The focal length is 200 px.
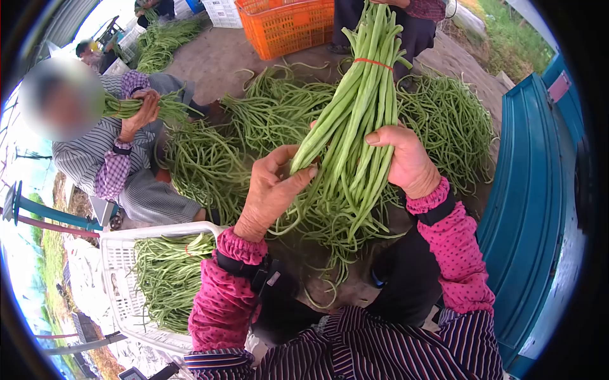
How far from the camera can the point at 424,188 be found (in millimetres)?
215

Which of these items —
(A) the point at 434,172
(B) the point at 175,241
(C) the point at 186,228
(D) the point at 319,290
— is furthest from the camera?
(D) the point at 319,290

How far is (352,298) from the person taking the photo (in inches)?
24.49

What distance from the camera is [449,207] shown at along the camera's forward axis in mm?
205

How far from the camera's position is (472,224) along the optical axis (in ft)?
0.64

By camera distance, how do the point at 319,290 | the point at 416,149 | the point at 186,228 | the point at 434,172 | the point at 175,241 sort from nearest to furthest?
the point at 416,149 < the point at 434,172 < the point at 186,228 < the point at 175,241 < the point at 319,290

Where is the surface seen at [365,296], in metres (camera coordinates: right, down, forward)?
(0.270, 0.416, 0.611)

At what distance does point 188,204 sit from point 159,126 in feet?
1.35

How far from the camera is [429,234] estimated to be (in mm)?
228

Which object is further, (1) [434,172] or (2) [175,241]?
(2) [175,241]

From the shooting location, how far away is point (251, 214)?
240 millimetres

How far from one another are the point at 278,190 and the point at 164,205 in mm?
468

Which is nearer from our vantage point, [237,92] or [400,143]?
[400,143]

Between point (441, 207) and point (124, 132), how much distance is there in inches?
28.78

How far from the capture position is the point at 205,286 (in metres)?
0.24

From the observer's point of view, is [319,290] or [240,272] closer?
[240,272]

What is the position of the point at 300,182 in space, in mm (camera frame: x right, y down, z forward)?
(10, -3, 240)

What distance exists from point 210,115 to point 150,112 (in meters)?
0.49

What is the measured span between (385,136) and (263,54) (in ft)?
3.19

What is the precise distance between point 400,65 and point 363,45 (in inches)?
33.62

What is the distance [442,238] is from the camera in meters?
0.21

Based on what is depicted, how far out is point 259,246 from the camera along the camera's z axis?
255 millimetres

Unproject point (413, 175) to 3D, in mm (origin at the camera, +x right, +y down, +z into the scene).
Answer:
(154, -13, 216)
